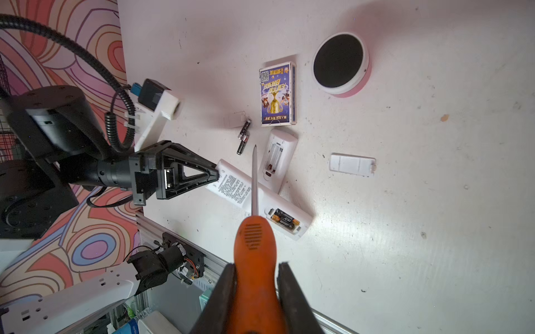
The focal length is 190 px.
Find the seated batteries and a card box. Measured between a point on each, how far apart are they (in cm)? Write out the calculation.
Seated batteries: pixel (285, 221), depth ≈ 29.8 cm
Card box: pixel (278, 93), depth ≈ 30.3 cm
Difference across the image ≈ 19.3 cm
Depth difference = 30.3 - 29.8 = 0.5 cm
Straight-line distance = √(difference across the image² + depth difference²) = √(19.3² + 0.5²) = 19.3 cm
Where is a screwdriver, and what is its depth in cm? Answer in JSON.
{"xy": [254, 240], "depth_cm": 9.5}
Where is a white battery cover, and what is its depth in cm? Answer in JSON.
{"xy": [351, 164], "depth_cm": 27.3}
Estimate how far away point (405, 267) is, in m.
0.255
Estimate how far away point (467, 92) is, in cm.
19.9
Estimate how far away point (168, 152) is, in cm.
25.5
